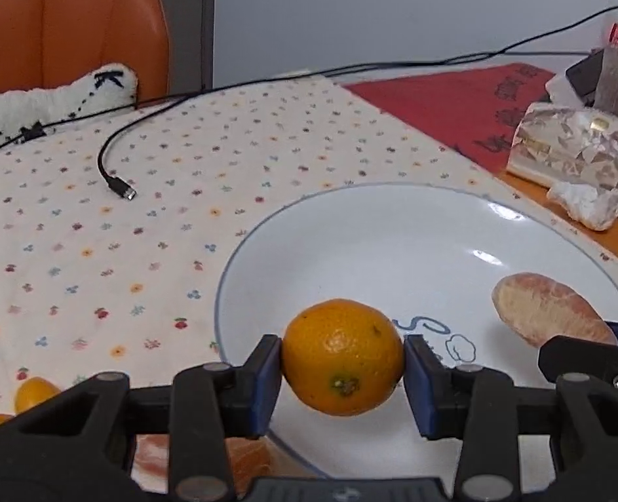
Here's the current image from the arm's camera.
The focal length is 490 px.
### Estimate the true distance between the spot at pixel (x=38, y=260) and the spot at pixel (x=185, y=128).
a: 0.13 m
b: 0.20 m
b

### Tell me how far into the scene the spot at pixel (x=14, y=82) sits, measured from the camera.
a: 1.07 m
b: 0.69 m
b

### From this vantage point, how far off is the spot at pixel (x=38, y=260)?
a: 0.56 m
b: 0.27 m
b

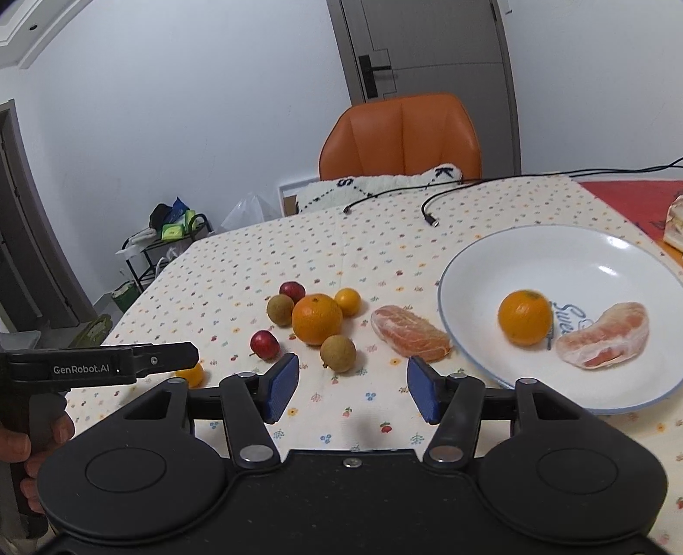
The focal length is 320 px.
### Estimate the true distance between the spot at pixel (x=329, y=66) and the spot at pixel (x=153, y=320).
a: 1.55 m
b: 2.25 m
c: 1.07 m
a

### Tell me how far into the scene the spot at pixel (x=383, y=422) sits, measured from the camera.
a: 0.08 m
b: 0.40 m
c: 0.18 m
c

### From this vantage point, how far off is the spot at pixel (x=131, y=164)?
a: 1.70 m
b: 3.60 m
a

